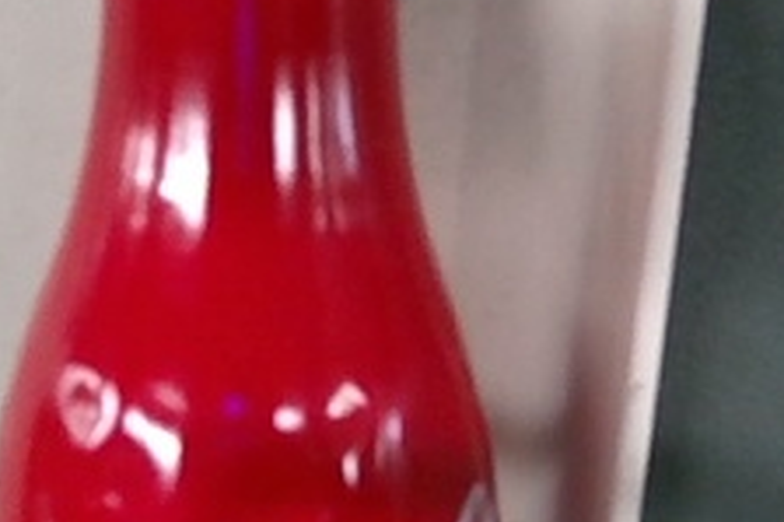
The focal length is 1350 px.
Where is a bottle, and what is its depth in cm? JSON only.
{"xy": [239, 502], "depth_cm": 11.9}
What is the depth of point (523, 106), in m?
0.165
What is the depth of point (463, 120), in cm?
16.6
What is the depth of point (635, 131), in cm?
16.3
